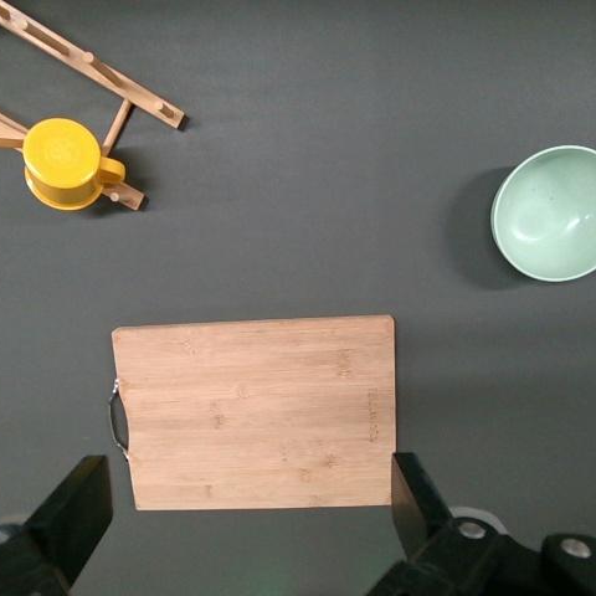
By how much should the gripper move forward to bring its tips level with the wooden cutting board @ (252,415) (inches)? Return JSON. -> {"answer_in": 16.1}
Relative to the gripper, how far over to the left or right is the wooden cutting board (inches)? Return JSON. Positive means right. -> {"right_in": -1.1}
